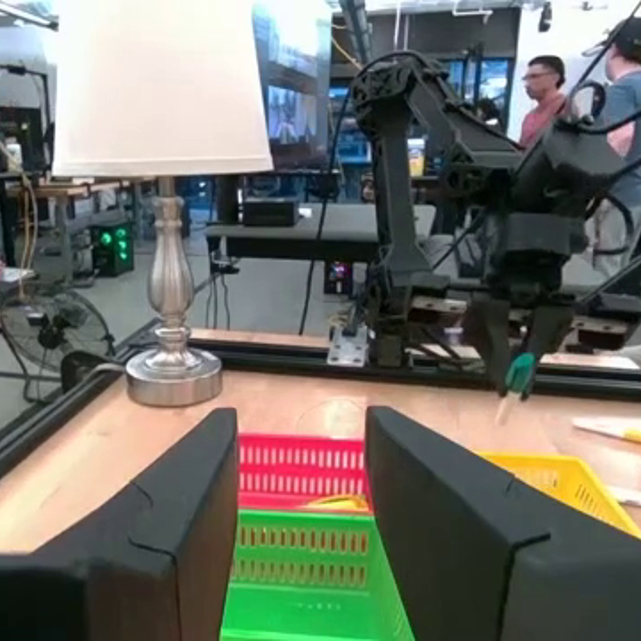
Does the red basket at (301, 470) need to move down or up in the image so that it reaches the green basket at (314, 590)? down
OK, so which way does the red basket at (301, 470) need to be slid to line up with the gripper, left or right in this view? left
